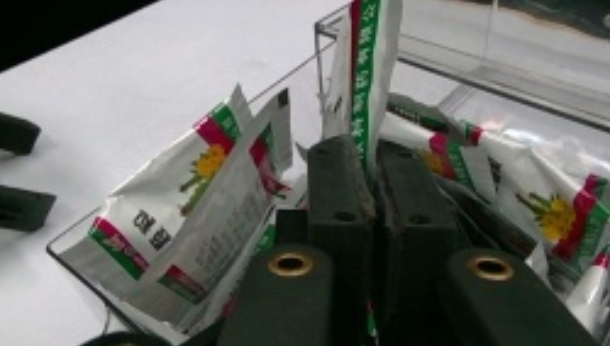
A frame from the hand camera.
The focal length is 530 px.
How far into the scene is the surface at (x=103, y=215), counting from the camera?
About 16.9 centimeters.
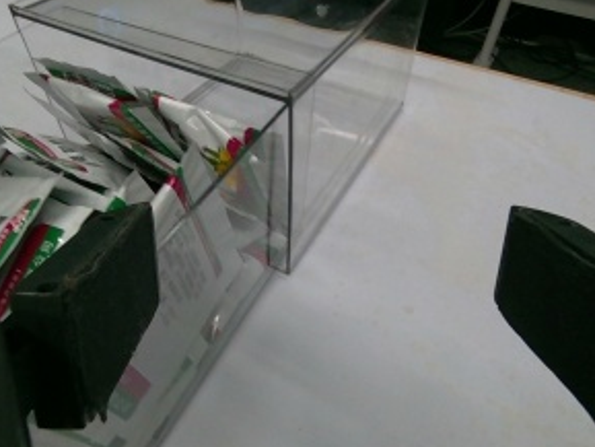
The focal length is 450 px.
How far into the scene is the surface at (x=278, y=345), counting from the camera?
About 21.6 centimeters.
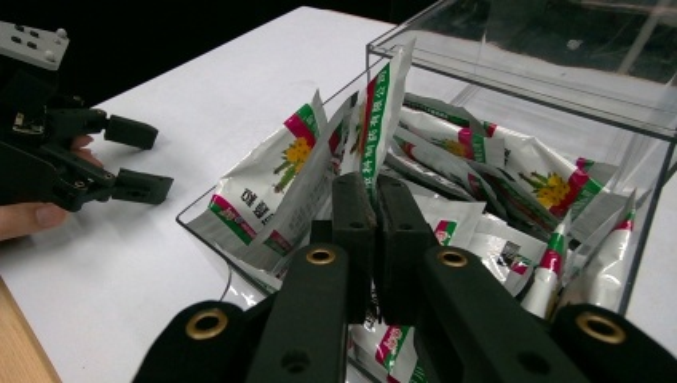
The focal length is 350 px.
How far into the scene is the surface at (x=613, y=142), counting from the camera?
About 14.9 centimeters.
